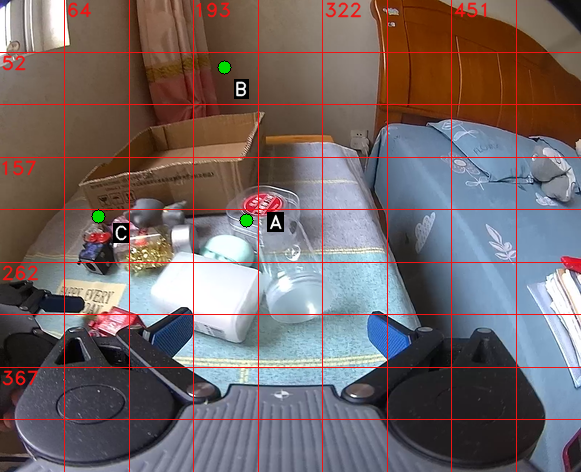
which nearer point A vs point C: point A
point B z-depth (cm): 98.4
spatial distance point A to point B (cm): 106.9
